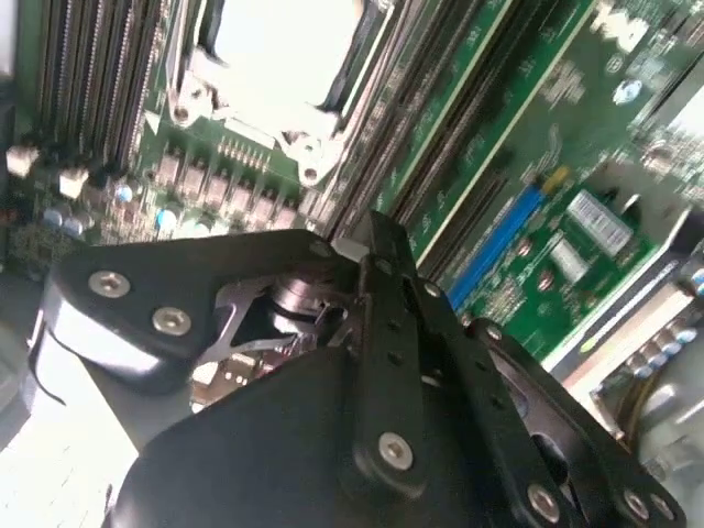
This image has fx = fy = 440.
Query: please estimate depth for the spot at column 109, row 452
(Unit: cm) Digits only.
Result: 7.0
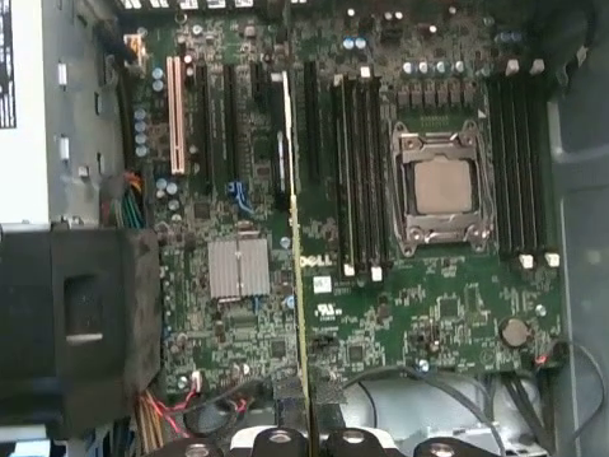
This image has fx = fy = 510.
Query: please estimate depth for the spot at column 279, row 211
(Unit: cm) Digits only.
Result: 38.2
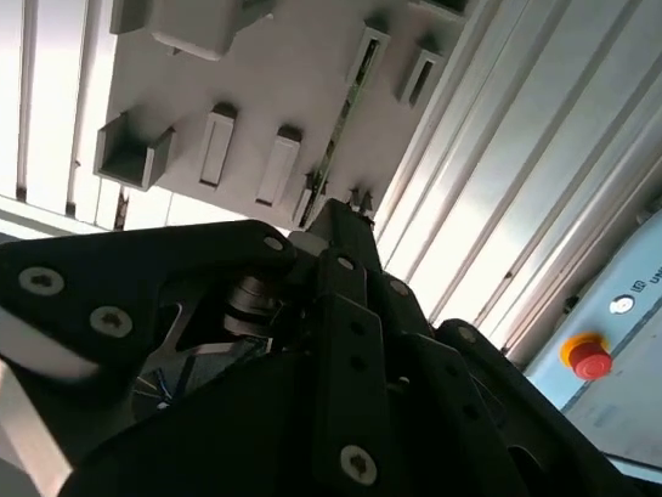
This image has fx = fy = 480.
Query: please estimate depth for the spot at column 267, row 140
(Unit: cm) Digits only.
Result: 34.1
